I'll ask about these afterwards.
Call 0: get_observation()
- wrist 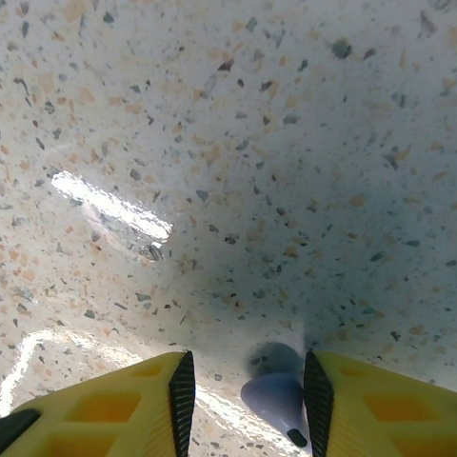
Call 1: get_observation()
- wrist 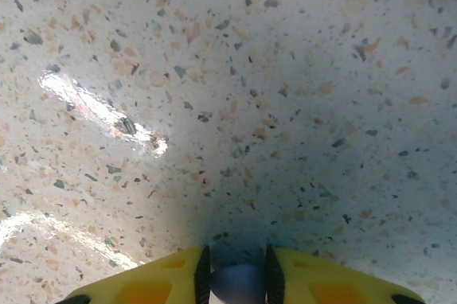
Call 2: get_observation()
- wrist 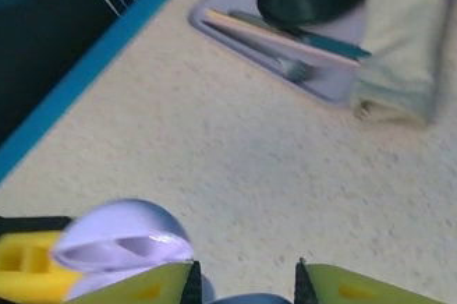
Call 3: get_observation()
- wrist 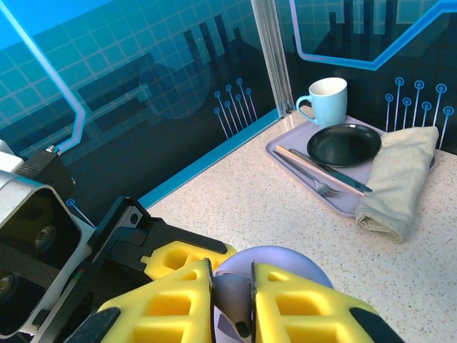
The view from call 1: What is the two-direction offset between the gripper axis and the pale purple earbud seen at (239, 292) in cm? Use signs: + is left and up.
(0.0, -0.3)
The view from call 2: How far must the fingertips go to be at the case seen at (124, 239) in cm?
8.2
